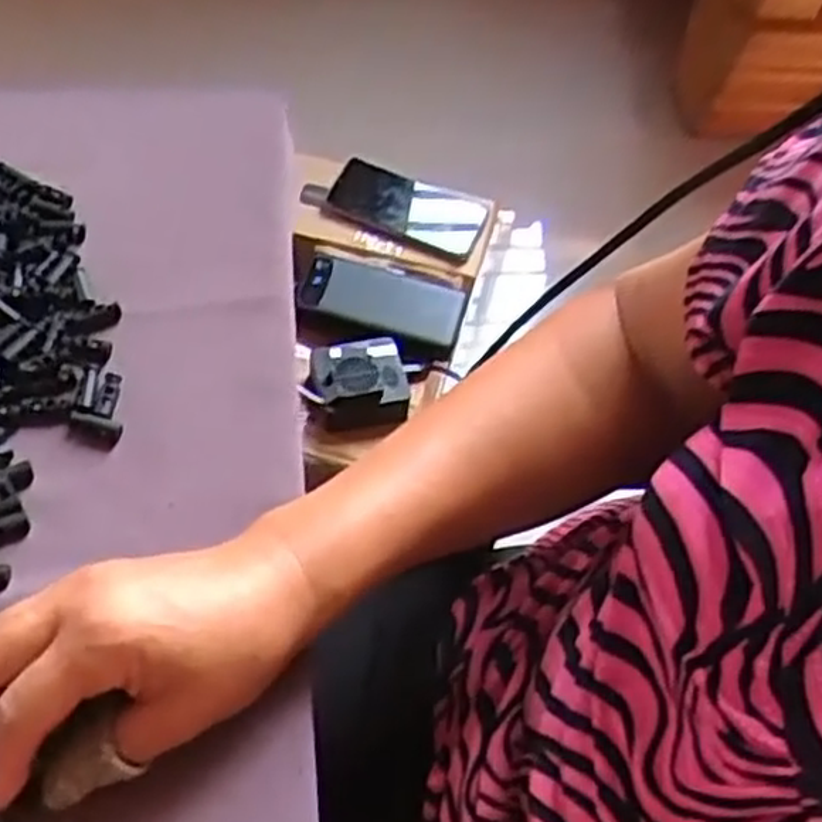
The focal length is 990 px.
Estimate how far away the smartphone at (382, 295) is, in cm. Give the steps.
Edges: (306, 276), (462, 322)
Real size across the line of sight ≈ 15.2 cm
Size in the image = √((462 − 306)² + (322 − 276)²) = 163 px
Distance from the camera = focal length × real size / size in the image = 990 × 15.2 / 163 = 92.3 cm
